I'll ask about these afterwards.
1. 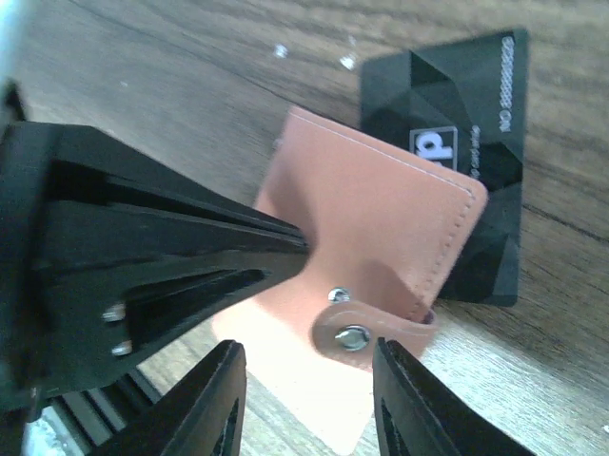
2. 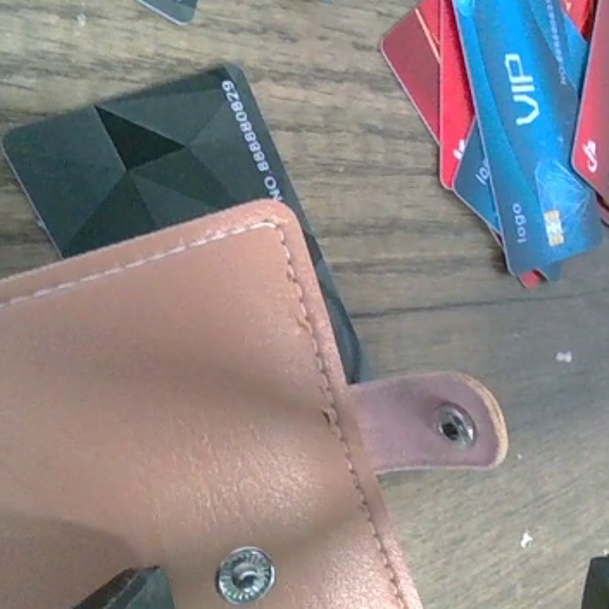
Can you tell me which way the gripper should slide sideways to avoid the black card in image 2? right
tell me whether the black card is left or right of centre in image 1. right
